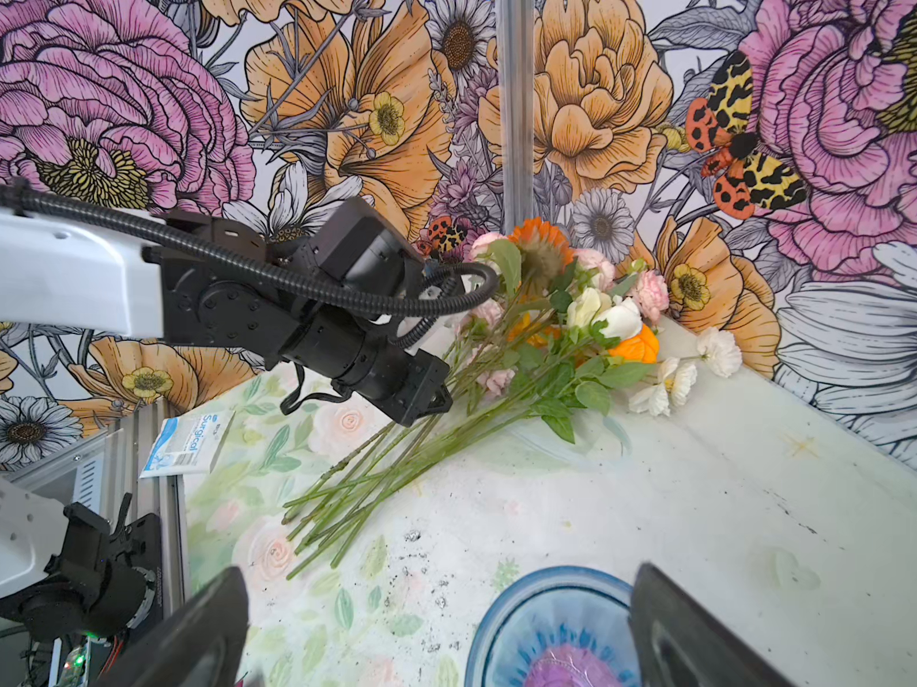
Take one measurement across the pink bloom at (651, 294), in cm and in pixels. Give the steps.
Real span ≈ 5.4 cm
Edge pixels: (637, 279), (666, 309)
Span in pixels = √((666 − 637)² + (309 − 279)²) = 42 px
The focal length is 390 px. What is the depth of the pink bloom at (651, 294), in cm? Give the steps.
Depth = focal length × real span ÷ span in pixels = 390 × 5.4 ÷ 42 = 50.1 cm
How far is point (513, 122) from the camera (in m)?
0.671
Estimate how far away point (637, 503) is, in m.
0.415
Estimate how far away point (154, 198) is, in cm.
49.7
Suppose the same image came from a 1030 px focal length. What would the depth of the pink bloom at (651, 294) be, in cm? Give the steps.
Depth = focal length × real span ÷ span in pixels = 1030 × 5.4 ÷ 42 = 132.4 cm
